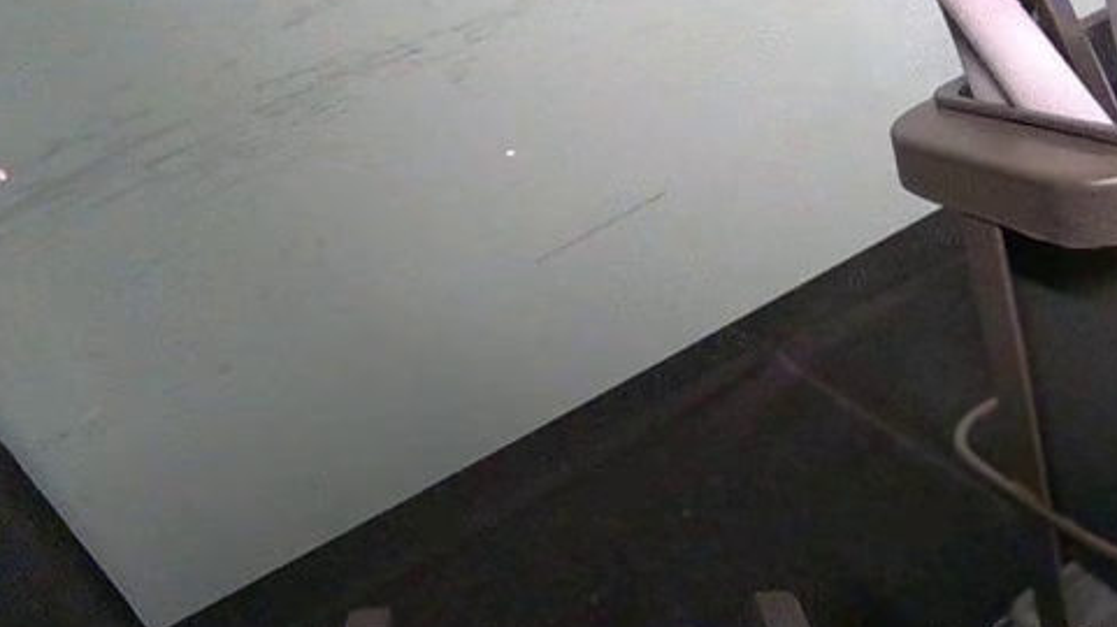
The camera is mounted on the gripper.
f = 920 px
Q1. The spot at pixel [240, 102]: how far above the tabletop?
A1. 14.1 cm.

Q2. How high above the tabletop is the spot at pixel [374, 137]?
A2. 8.2 cm.

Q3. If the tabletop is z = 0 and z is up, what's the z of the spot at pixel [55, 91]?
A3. 19.3 cm.

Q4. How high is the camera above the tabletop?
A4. 33.4 cm.

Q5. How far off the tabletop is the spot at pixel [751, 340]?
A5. 0.0 cm.

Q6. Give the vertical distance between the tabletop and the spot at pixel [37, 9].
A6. 24.2 cm.

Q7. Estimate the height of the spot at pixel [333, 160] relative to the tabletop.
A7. 7.8 cm.

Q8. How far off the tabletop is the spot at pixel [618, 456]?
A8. 0.0 cm.

